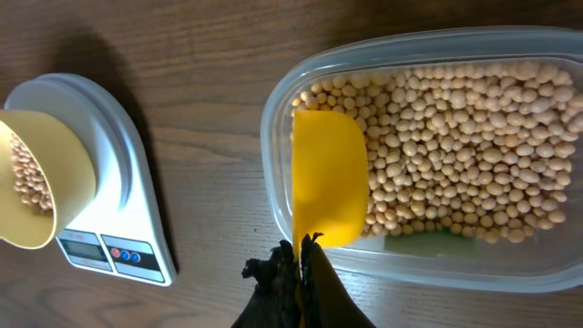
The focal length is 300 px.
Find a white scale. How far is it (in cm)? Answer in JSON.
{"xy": [112, 241], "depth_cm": 30.7}
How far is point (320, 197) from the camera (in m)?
0.109
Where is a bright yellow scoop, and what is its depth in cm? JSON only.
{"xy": [329, 155], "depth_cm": 11.2}
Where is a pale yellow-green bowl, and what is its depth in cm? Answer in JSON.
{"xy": [29, 230], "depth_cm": 25.7}
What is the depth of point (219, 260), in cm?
29.4
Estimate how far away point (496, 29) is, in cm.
11.5
